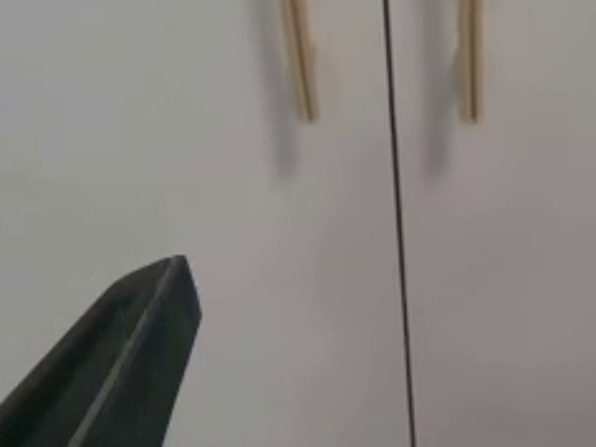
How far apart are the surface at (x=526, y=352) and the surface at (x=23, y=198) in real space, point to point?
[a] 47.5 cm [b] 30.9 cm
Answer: b
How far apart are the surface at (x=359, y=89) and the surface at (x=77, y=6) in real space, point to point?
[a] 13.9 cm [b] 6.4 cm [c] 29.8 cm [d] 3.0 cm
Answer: a
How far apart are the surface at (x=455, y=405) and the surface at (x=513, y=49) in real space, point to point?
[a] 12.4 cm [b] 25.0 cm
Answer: b
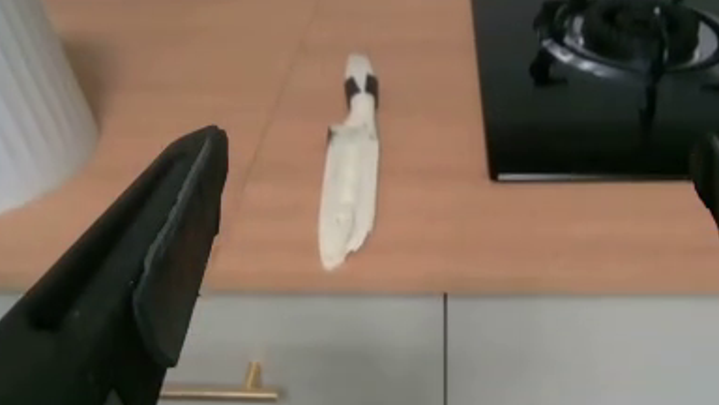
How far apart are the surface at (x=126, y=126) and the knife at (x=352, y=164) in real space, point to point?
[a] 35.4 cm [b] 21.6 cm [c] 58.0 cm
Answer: b
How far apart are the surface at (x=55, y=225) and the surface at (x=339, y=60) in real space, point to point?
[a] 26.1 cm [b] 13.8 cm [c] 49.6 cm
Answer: a
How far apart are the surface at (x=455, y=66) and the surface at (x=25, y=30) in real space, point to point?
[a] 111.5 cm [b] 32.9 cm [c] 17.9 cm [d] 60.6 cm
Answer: b
